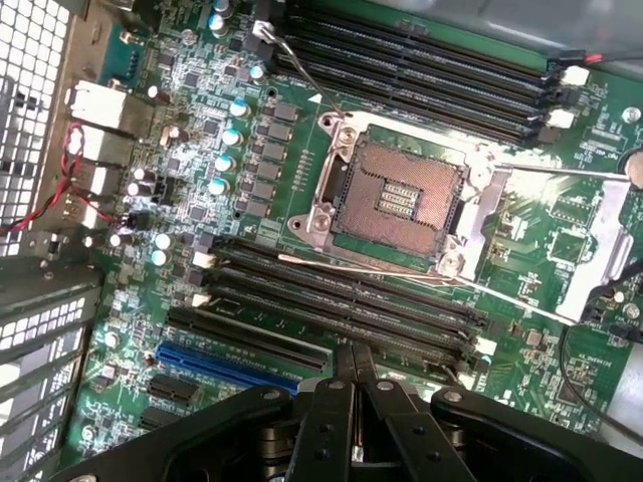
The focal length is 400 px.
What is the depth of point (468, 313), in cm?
20.3
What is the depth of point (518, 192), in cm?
20.4
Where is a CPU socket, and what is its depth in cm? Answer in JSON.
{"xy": [398, 196], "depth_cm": 20.7}
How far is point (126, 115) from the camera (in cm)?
18.7
